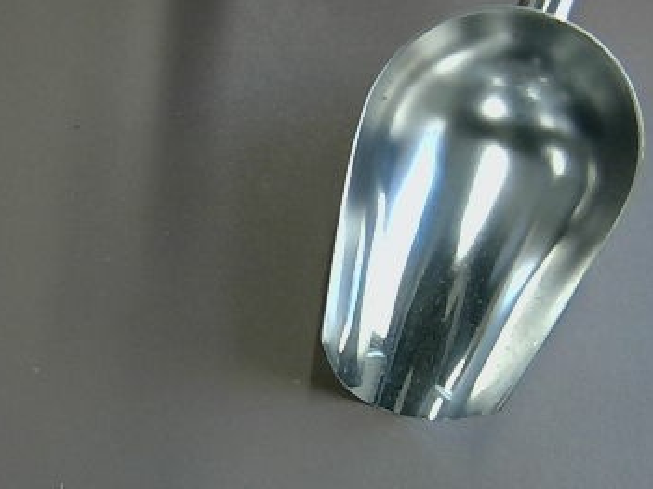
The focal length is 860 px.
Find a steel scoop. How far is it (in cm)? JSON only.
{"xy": [501, 136], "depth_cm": 31.6}
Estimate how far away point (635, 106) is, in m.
0.288
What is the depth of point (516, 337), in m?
0.307
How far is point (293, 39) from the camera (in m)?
0.344
